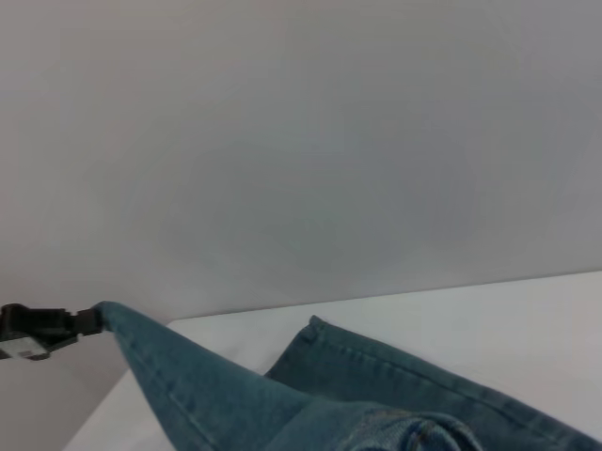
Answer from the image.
Prompt: Depth estimate for point (457, 375), please.
Response: 42.2 cm

Prompt: Point (348, 29) vs point (143, 194), which is nearer the lens?
Response: point (348, 29)

Prompt: Which sits further from the lens, point (331, 54) or point (280, 205)?
Response: point (280, 205)

Prompt: Of point (158, 137) and point (35, 207), which one is farther from the camera?
Response: point (35, 207)

